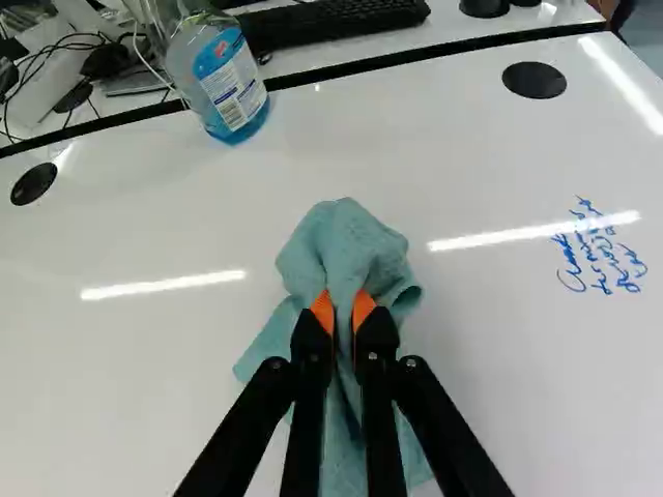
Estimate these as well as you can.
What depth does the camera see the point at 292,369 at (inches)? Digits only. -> 5
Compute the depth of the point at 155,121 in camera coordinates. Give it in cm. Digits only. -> 42
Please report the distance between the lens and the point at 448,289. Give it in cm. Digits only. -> 26
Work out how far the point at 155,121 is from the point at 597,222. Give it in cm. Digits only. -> 66
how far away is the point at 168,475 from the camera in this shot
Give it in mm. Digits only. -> 219
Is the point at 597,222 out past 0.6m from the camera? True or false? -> false
